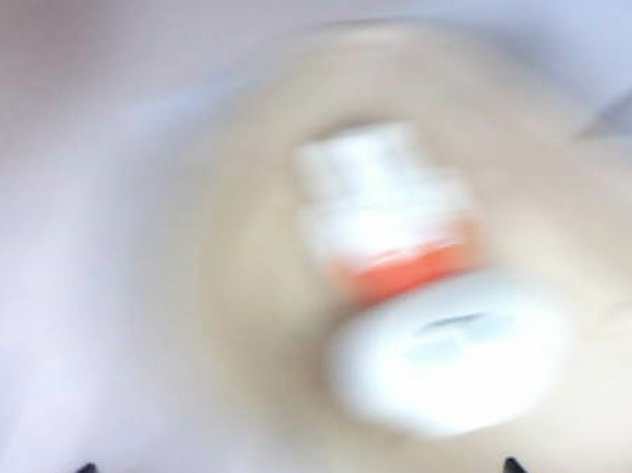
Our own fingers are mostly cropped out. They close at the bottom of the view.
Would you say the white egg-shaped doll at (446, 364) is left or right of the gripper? Right.
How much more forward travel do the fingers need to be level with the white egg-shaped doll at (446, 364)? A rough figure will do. 3in.
